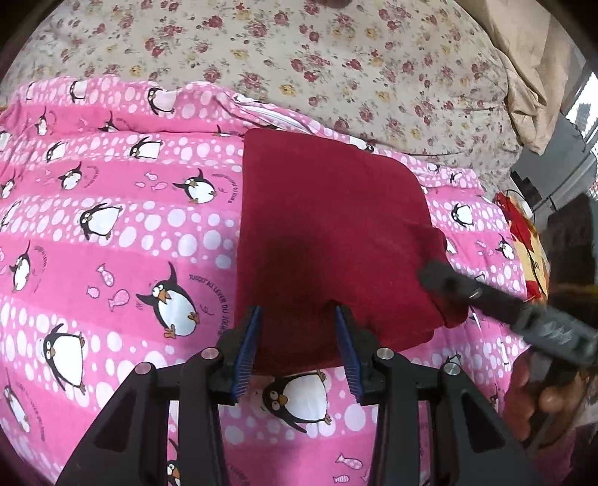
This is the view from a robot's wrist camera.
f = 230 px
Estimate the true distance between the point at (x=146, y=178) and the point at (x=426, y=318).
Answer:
around 309 millimetres
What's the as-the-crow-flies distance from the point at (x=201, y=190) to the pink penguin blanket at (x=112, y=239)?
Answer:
around 112 millimetres
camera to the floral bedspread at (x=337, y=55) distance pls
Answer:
around 291 millimetres
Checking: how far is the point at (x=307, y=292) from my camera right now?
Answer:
around 140 millimetres
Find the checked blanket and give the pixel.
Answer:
checked blanket not visible
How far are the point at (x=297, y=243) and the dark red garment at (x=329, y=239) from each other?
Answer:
around 24 millimetres
